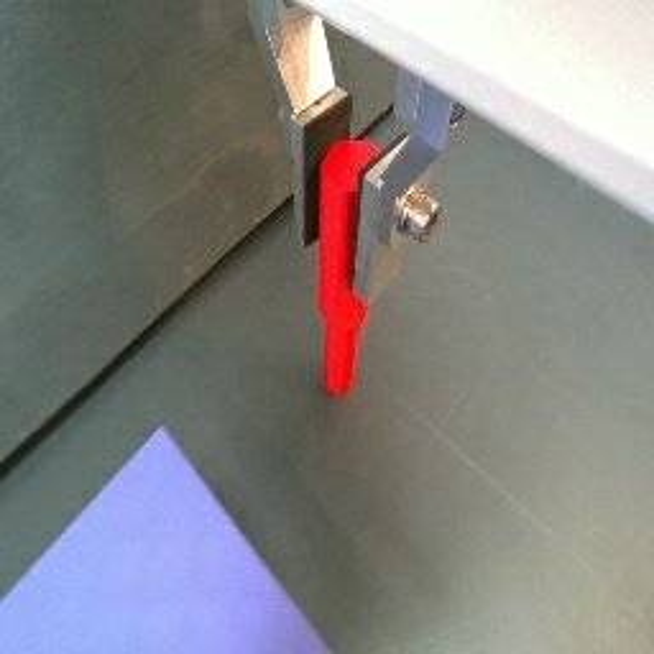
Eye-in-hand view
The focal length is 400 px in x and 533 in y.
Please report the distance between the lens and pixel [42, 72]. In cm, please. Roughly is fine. 19 centimetres
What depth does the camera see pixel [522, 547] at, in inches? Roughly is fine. 7 inches
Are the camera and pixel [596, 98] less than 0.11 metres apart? yes
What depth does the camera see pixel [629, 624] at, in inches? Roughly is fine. 6 inches
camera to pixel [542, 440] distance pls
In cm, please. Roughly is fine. 19 centimetres
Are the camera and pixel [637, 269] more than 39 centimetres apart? no
